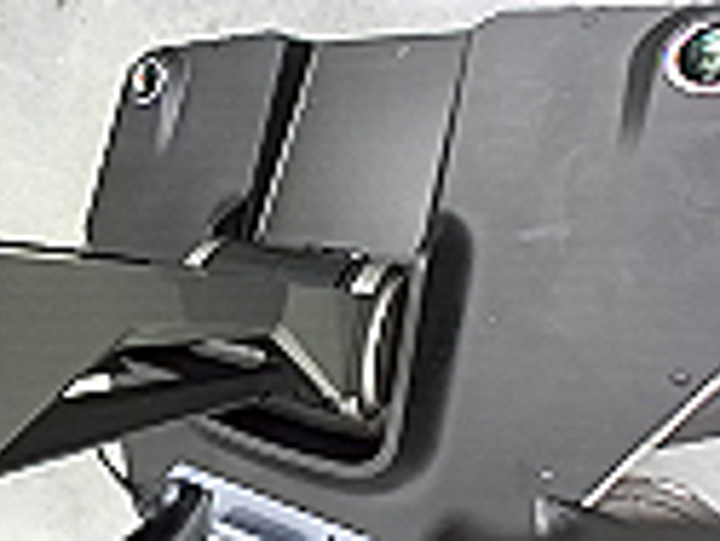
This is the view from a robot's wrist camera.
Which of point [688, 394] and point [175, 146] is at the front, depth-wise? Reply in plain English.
Point [688, 394].

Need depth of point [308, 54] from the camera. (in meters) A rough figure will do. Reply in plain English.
It's about 0.58 meters away.

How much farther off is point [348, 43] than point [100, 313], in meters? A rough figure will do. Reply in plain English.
It's 0.39 meters farther away.

